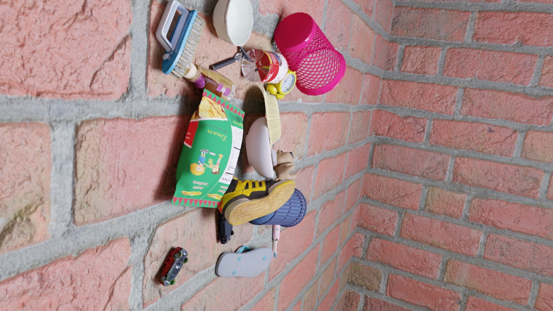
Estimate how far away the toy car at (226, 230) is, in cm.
110.3
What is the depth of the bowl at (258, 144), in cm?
113.1
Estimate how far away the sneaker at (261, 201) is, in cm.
108.4
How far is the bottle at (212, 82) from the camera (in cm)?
87.5
